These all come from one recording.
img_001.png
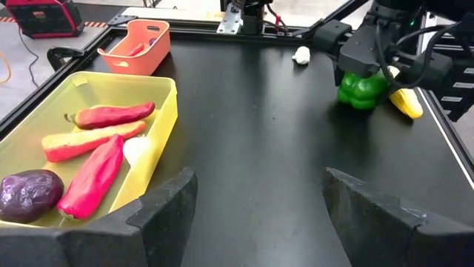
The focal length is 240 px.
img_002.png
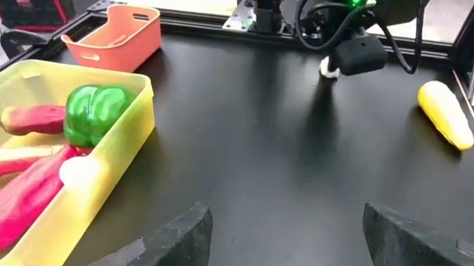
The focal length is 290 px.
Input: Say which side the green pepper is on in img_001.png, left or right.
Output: right
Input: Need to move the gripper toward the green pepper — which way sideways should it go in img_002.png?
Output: left
